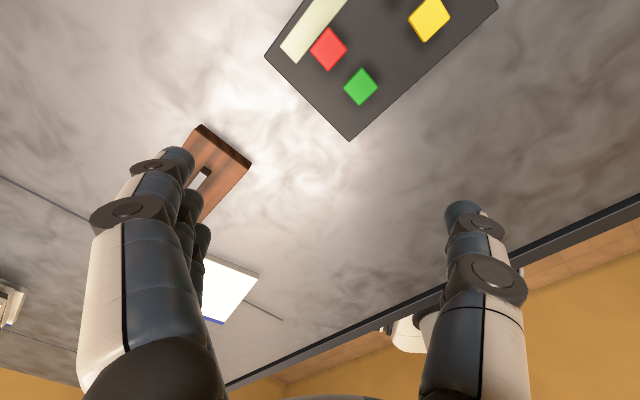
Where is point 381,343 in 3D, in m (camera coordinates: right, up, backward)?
(0.530, -1.237, -2.109)

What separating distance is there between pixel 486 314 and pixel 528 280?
6.644ft

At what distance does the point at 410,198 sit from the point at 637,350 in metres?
1.773

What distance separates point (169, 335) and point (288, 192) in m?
0.330

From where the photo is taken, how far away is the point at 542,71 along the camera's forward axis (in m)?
0.266

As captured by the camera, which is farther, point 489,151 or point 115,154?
point 115,154

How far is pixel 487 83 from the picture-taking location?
0.275 metres

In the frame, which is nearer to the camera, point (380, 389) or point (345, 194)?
point (345, 194)

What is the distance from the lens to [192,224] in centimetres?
11.6

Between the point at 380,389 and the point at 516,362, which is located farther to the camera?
the point at 380,389

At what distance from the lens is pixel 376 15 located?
224mm

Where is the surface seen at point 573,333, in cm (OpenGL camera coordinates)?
(141.7, -74.6, -136.8)

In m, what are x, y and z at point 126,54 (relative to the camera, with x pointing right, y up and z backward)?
(-0.214, 0.161, -0.271)

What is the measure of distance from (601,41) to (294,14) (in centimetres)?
31.1

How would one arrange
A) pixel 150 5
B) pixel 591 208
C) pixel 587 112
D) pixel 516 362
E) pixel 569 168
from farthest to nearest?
pixel 591 208, pixel 569 168, pixel 587 112, pixel 150 5, pixel 516 362

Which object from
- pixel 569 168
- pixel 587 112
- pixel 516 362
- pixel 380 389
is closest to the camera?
pixel 516 362

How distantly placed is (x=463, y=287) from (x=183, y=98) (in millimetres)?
338

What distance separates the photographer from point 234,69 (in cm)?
27.6

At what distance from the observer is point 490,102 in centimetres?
28.6

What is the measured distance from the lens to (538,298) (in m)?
1.571

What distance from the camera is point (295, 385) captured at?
262.5 cm

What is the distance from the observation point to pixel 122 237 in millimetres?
59

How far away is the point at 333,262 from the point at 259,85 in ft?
1.044
